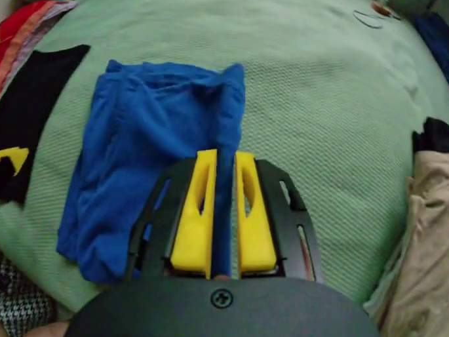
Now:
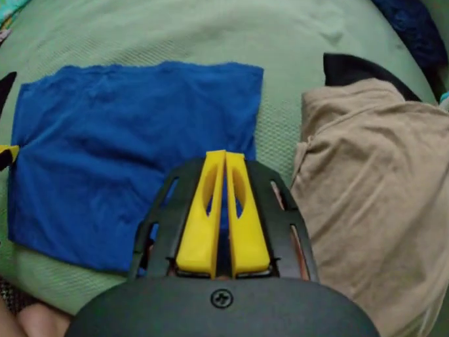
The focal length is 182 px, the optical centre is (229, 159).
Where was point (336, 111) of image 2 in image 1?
[443, 174]
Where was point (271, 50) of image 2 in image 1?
[375, 98]
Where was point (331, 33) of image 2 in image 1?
[411, 86]
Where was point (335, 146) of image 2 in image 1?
[447, 204]
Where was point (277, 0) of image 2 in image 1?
[368, 44]
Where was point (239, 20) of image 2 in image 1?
[347, 60]
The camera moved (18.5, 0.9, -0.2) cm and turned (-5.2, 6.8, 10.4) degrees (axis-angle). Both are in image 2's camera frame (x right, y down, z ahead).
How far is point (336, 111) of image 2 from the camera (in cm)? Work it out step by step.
Match in image 1: (443, 174)
Lens distortion: too large to triangulate
Depth by eye ≈ 20.9 cm
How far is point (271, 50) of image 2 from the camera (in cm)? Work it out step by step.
Match in image 1: (375, 98)
Lens distortion: too large to triangulate
Depth by eye ≈ 37.1 cm
